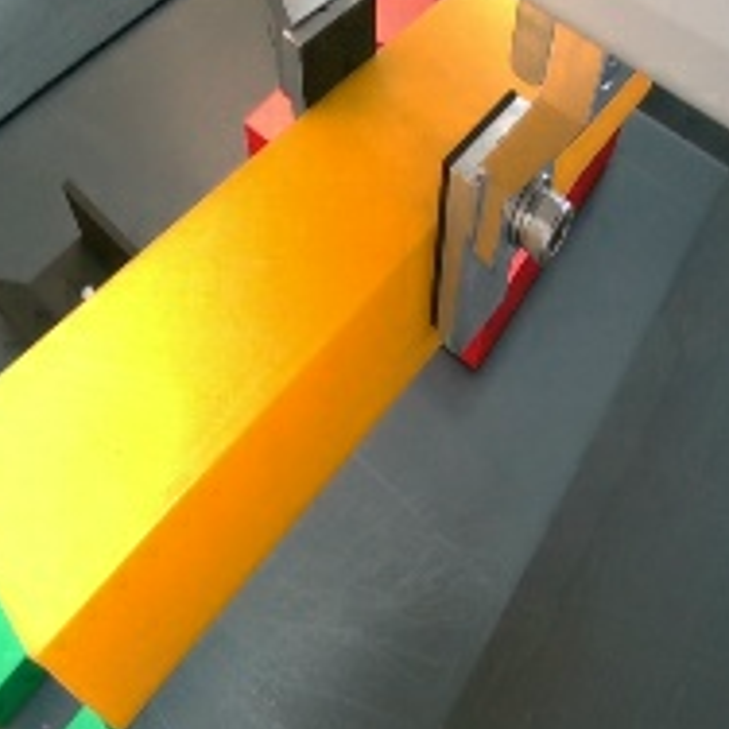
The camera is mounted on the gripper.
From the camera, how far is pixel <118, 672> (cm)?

11.0

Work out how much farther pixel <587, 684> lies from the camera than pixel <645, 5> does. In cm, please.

23.0

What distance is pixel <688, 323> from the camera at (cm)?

43.5

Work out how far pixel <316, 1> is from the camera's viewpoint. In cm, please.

14.6

